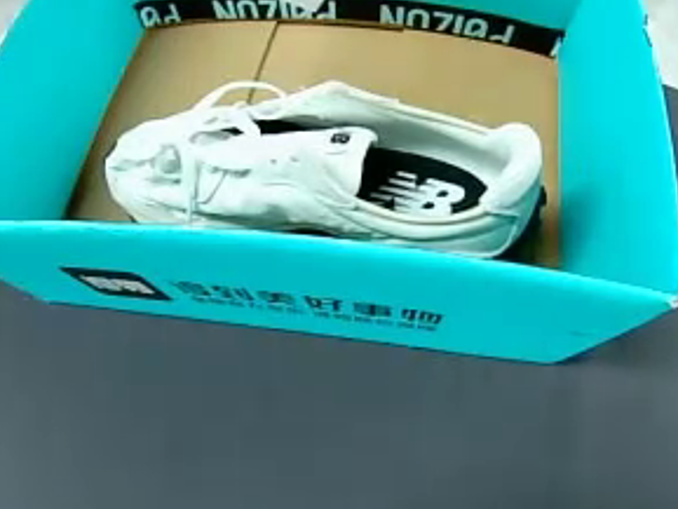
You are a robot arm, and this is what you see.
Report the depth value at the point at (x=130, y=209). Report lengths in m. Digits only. 0.324
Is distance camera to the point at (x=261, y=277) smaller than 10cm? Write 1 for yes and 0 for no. 0
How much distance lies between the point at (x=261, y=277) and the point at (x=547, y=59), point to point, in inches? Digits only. 13.2
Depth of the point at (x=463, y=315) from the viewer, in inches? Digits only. 9.0
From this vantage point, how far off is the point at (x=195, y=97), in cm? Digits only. 40.4
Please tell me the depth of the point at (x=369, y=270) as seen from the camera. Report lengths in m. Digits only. 0.194
